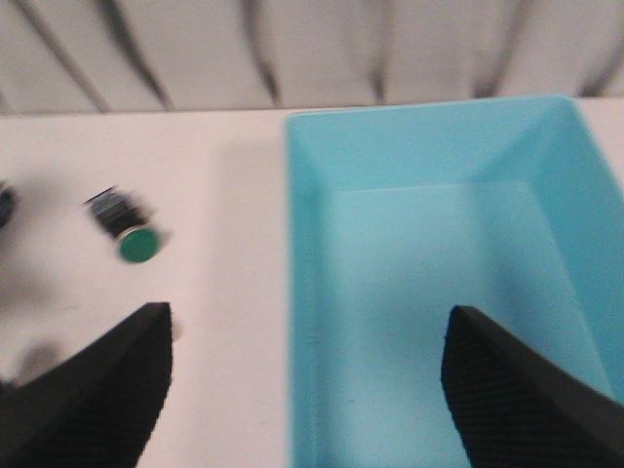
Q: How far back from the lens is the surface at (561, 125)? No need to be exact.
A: ~40cm
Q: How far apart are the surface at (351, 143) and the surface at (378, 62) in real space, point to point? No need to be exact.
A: ~13cm
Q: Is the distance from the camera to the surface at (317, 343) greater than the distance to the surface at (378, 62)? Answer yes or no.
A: no
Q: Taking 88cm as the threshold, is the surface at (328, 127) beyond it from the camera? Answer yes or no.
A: no
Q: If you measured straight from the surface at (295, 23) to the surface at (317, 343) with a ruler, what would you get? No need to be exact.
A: ~29cm
